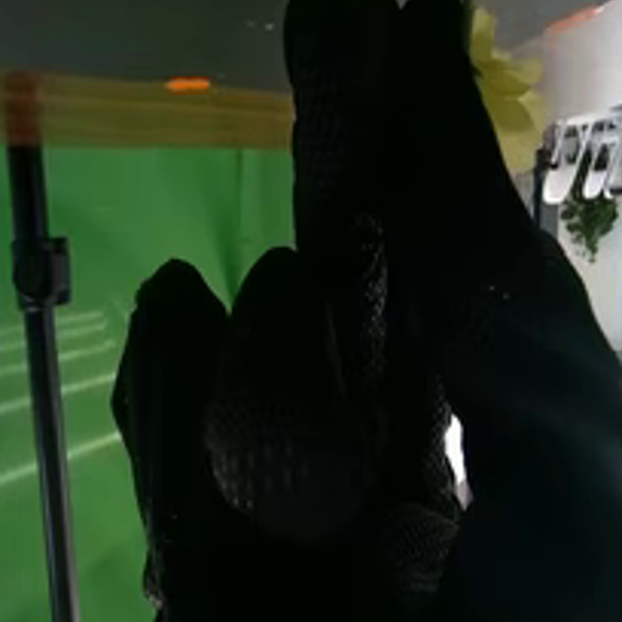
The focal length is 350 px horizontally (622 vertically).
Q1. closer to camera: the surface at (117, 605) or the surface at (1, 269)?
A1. the surface at (1, 269)

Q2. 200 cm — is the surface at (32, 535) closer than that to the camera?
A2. yes

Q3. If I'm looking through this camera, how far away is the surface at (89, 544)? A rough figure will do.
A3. about 105 cm

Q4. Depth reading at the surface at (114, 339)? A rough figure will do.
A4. about 104 cm

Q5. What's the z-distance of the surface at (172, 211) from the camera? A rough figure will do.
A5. about 112 cm

